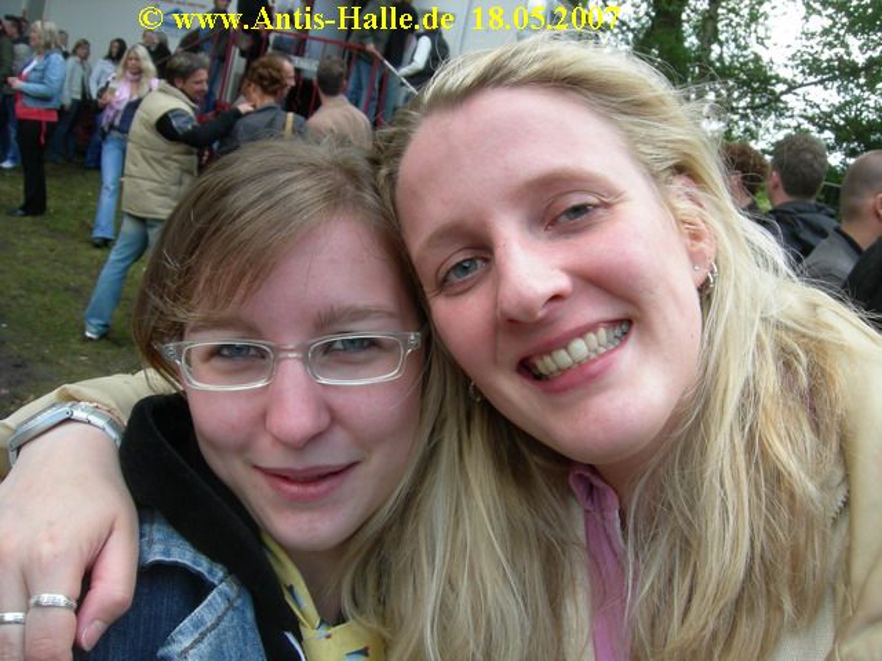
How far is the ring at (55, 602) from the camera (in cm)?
39.5
